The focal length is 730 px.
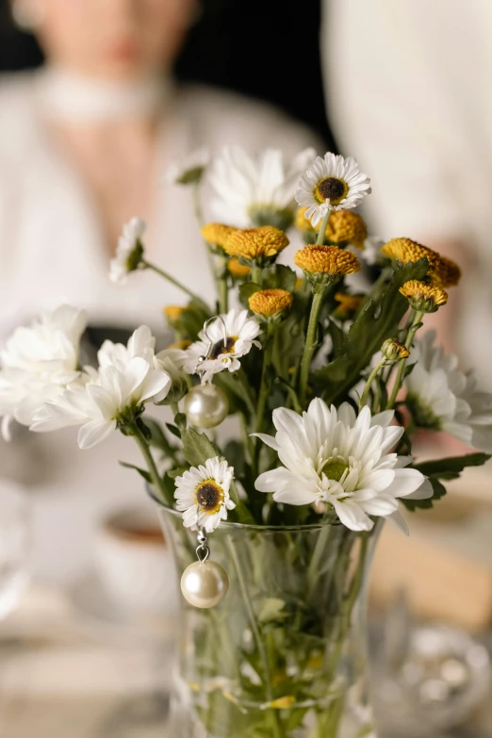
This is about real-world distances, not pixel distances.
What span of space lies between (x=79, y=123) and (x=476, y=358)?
2.88 ft

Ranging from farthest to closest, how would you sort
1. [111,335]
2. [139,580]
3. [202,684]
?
[111,335] > [139,580] > [202,684]

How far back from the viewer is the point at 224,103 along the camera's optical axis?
1.49 metres

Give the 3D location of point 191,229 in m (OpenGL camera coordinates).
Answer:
(-0.11, 0.27, -1.44)

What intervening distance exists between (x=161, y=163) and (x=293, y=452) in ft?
4.17

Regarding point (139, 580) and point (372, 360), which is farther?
point (139, 580)

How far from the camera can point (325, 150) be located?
139 centimetres

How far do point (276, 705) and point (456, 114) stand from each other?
979 millimetres

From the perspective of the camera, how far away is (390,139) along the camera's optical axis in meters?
1.21

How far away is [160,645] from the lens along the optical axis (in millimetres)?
584

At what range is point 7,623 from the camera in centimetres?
60

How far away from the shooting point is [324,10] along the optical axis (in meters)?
1.27

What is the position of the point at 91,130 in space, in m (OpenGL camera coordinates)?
(-0.30, 0.47, -1.44)

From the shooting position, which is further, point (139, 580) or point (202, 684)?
point (139, 580)

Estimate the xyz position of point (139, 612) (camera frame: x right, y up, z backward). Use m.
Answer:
(-0.09, -0.20, -0.60)

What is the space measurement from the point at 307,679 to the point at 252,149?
125 cm

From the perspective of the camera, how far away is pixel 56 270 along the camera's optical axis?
4.61ft

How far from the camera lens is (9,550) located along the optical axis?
0.58 meters

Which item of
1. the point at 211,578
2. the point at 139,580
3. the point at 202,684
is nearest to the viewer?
the point at 211,578

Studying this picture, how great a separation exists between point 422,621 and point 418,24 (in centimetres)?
87

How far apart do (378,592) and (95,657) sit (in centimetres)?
25

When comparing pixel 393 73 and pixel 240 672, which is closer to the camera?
pixel 240 672

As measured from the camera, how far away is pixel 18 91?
4.73 feet
